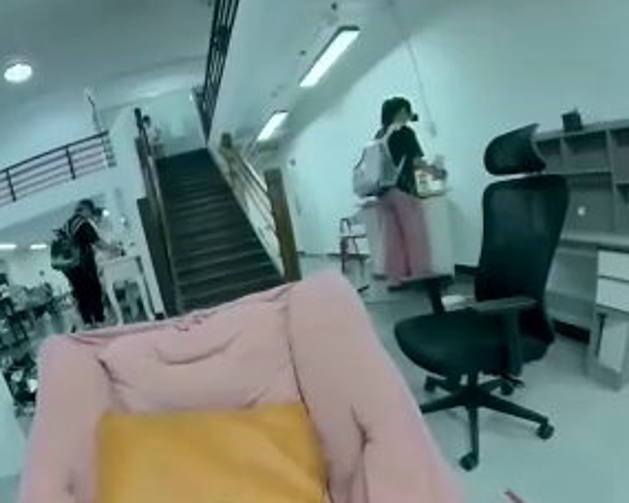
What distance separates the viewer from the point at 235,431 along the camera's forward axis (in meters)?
0.44

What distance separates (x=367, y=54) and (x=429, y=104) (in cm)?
102.6

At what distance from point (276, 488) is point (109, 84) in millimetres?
8399

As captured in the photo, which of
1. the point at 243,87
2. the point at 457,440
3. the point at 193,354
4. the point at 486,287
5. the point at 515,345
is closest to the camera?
the point at 193,354

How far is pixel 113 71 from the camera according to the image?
239.76 inches

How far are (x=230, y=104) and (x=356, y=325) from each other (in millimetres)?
4482

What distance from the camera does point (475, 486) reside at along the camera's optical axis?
1.02 metres

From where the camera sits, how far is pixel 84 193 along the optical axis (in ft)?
18.48

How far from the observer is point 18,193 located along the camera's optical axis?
5.29m

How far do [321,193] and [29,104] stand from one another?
6.25 m

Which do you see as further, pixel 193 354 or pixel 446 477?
pixel 193 354

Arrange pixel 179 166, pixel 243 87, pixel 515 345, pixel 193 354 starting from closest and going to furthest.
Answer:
pixel 193 354 < pixel 515 345 < pixel 243 87 < pixel 179 166

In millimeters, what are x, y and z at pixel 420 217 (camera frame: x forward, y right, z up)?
(2680, 798, 270)

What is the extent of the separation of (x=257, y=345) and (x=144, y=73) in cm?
810.2

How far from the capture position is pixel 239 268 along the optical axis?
3892 mm

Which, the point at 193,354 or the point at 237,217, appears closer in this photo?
the point at 193,354

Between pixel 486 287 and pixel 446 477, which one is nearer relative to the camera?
pixel 446 477

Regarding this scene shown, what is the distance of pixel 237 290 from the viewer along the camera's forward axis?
3603 millimetres

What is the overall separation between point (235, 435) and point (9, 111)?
27.360ft

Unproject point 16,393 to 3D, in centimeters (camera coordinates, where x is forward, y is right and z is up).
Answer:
(131.3, -172.0, -75.4)

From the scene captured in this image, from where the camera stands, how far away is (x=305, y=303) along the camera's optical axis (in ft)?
2.08

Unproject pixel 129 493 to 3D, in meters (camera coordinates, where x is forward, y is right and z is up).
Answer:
(0.299, -0.221, -0.299)

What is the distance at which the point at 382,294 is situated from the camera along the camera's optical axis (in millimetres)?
3214
